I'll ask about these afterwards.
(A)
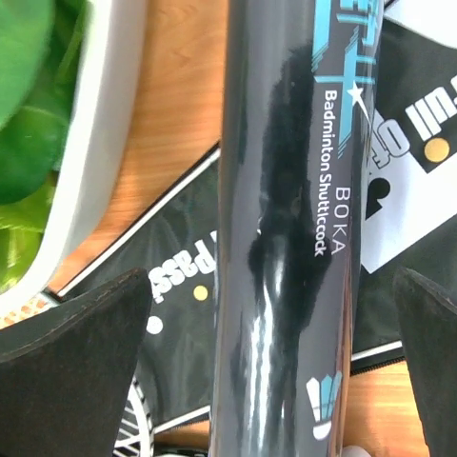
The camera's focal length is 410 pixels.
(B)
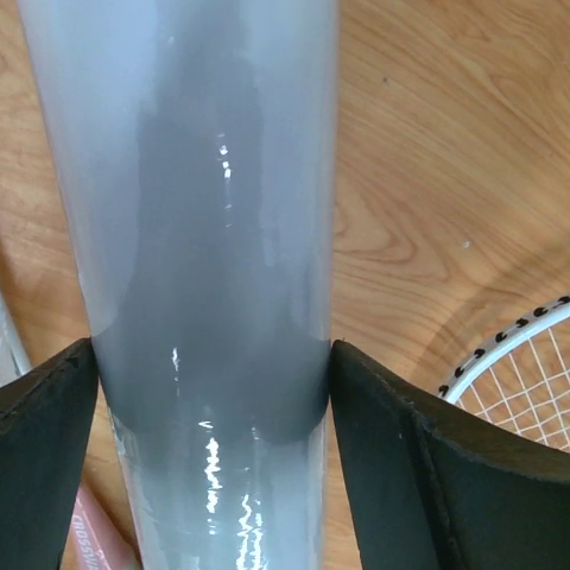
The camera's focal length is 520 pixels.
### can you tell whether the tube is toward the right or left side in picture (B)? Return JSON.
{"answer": "left"}

